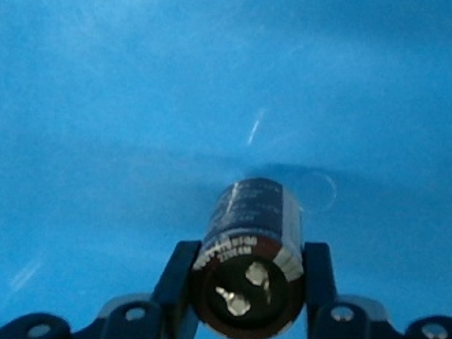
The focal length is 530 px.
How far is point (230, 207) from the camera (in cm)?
15.8
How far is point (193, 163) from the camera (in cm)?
19.5
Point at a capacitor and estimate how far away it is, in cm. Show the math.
Location: (247, 269)
Edge pixels: (197, 259), (302, 259)
Apparent span = 302 − 197 = 105 px
Physical span ≈ 2.7 cm
Depth = focal length × physical span / apparent span = 530 × 2.7 / 105 = 13.6 cm
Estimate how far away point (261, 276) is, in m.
0.133
